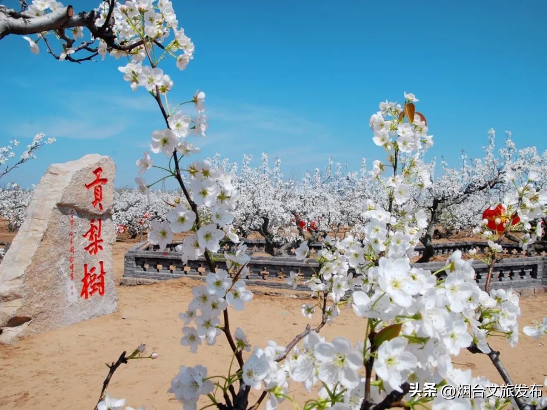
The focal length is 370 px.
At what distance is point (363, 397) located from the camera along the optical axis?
0.86 meters

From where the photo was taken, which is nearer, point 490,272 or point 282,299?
point 490,272

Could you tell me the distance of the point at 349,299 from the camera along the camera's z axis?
1291mm

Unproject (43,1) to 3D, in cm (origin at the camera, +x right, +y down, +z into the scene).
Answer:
(-110, -97, 173)

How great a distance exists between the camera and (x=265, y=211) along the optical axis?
11232mm

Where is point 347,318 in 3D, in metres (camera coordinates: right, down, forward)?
(1.24, 1.90, 6.12)

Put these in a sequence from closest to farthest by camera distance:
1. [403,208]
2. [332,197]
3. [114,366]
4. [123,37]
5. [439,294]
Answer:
1. [439,294]
2. [114,366]
3. [123,37]
4. [403,208]
5. [332,197]

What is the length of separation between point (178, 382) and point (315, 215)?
10928 millimetres

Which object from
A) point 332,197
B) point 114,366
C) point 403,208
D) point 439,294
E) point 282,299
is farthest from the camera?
point 332,197

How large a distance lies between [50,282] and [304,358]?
541cm

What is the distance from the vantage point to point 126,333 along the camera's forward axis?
5324 mm

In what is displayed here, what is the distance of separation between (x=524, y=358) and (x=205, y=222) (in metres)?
5.12

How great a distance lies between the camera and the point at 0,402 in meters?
3.42

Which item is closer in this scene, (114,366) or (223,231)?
(223,231)

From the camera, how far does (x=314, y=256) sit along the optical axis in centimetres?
224

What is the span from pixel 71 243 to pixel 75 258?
0.25 metres

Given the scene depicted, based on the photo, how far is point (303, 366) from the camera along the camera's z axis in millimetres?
897

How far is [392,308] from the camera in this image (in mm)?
767

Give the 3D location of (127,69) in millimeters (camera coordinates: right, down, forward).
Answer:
(-498, -462, 1239)

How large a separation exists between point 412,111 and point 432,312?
55.6 inches

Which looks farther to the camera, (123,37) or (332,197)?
(332,197)

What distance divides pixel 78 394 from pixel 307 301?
4139 millimetres

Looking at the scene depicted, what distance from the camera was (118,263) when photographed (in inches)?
429
